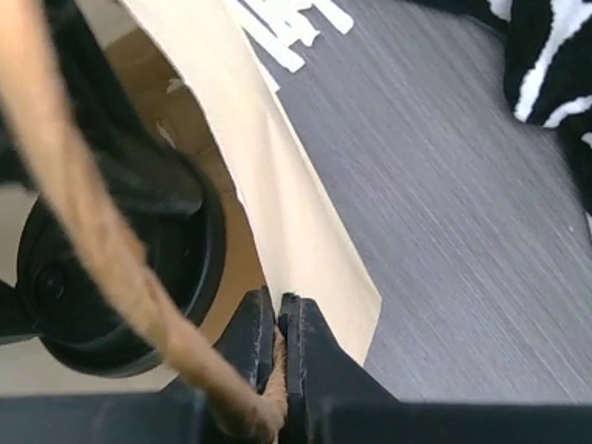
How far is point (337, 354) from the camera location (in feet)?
0.33

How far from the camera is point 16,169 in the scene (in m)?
0.12

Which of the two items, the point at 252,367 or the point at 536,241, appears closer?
the point at 252,367

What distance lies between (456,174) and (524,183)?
5.7 centimetres

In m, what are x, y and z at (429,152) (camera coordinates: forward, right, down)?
(0.480, 0.105, -0.054)

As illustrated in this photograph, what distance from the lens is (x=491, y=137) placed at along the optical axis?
489 millimetres

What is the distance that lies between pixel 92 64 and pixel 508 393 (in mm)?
387

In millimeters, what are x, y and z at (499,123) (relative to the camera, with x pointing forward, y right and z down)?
(492, 164, -79)

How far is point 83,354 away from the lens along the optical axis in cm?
21.0

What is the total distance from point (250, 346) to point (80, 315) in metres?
0.12

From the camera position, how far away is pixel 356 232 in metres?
0.46

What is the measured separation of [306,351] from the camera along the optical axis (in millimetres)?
103

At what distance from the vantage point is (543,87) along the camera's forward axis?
44.2 centimetres

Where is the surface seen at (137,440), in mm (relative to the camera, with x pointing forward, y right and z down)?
(33, -9, 12)

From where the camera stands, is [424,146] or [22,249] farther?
[424,146]

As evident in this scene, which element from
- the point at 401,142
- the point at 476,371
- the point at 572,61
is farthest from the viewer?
the point at 401,142

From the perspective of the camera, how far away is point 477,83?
497 millimetres

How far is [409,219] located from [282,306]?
0.34 m

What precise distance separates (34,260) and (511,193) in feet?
1.22

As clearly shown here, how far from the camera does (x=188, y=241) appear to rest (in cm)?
20.3

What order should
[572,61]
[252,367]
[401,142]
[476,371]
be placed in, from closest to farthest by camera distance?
[252,367], [572,61], [476,371], [401,142]

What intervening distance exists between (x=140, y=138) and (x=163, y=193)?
0.074 feet

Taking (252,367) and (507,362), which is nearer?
(252,367)
